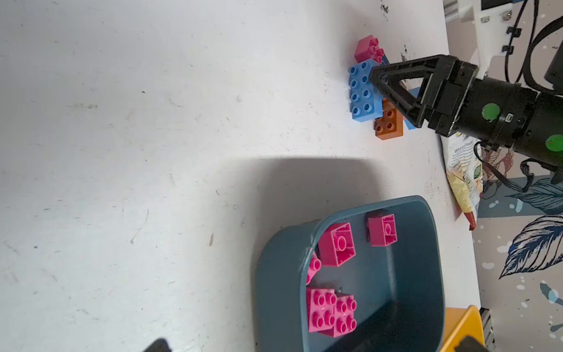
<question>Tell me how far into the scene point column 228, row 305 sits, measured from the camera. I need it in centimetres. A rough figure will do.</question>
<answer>22</answer>
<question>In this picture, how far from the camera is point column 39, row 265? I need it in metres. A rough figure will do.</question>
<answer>0.16</answer>
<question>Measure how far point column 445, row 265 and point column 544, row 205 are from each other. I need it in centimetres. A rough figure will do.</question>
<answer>30</answer>
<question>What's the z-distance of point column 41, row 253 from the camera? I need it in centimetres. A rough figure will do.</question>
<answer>16</answer>
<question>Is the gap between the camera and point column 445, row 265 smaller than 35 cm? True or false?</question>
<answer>false</answer>
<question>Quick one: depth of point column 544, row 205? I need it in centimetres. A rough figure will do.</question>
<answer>61</answer>
